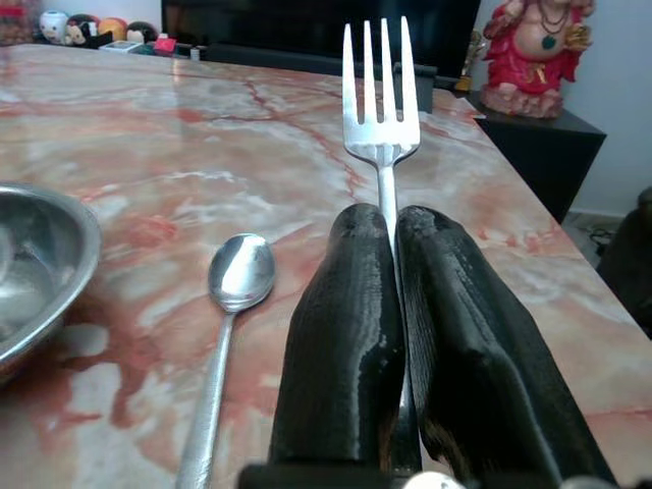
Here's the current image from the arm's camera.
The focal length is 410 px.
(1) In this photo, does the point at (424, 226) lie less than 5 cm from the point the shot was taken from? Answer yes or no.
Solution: No.
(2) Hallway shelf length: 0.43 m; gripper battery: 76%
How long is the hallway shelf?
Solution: 0.43 m
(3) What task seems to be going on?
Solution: The gripper seems to be picking up or moving a piece of cutlery.
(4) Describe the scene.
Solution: A black two-fingered gripper holds a metal fork over a glossy table with a pink and white marbled pattern. A metal spoon lies on the table, and part of a metal bowl shows at the left edge. In the background are a dark screen, some small round figurines and a statue in red clothing on a black stand.
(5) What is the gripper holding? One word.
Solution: Fork
